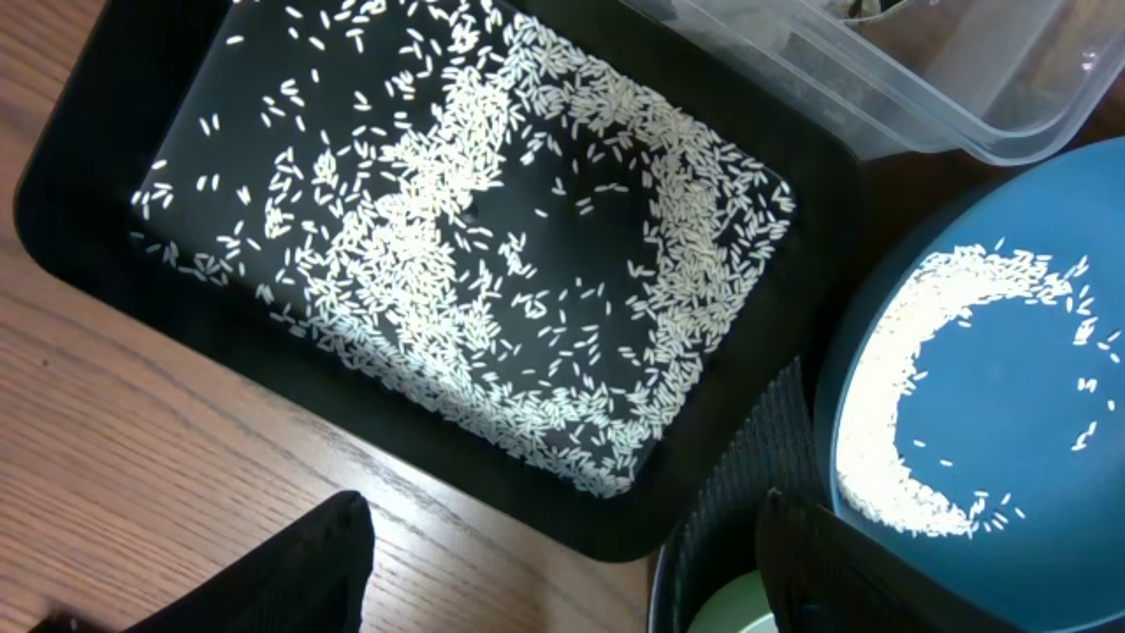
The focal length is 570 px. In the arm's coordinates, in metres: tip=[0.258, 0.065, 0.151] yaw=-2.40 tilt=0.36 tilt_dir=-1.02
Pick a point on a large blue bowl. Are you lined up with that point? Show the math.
Large blue bowl: pixel (997, 412)
Spot straight below the gripper: (540, 356)
Offset right in the picture ≈ 0.212 m
Offset up in the picture ≈ -0.025 m
Picture right, in the arm's axes = (cos(yaw), sin(yaw)) = (cos(-2.40), sin(-2.40)) = (-0.737, -0.675)
Picture up, in the arm's axes = (-sin(yaw), cos(yaw)) = (0.675, -0.737)
Move = offset right * picture right + offset up * picture up = 0.212 * (-0.737, -0.675) + (-0.025) * (0.675, -0.737) = (-0.173, -0.125) m
Goal = tip + move = (0.258, 0.065) + (-0.173, -0.125) = (0.085, -0.060) m
Distance to move = sqrt((-0.173)^2 + (-0.125)^2) = 0.213 m
Lined up (within 0.02 m)? 0.213 >= 0.02, so no
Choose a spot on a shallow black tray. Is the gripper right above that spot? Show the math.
Shallow black tray: pixel (150, 41)
Spot straight below the gripper: (540, 356)
Offset right in the picture ≈ -0.148 m
Offset up in the picture ≈ 0.124 m
Picture right, in the arm's axes = (cos(yaw), sin(yaw)) = (cos(-2.40), sin(-2.40)) = (-0.737, -0.675)
Picture up, in the arm's axes = (-sin(yaw), cos(yaw)) = (0.675, -0.737)
Move = offset right * picture right + offset up * picture up = -0.148 * (-0.737, -0.675) + 0.124 * (0.675, -0.737) = (0.193, 0.009) m
Goal = tip + move = (0.258, 0.065) + (0.193, 0.009) = (0.451, 0.074) m
Distance to move = sqrt(0.193^2 + 0.009^2) = 0.193 m
Lined up (within 0.02 m)? 0.193 >= 0.02, so no
